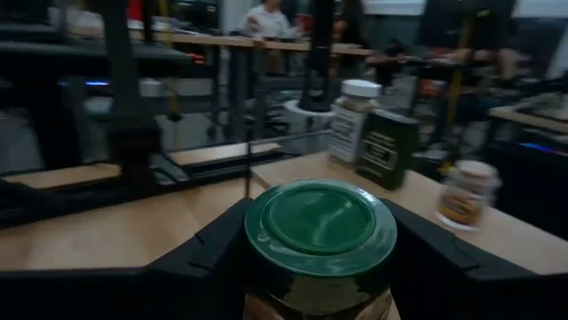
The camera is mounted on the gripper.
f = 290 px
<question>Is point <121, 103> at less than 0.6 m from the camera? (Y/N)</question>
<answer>Y</answer>
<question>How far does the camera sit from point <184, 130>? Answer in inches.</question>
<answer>121.1 in</answer>
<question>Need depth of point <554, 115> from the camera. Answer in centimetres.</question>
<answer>180.9 cm</answer>
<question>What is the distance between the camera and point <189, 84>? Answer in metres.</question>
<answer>2.877 m</answer>
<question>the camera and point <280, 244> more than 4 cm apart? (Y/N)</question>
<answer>Y</answer>
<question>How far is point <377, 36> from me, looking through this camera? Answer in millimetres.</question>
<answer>5375 mm</answer>
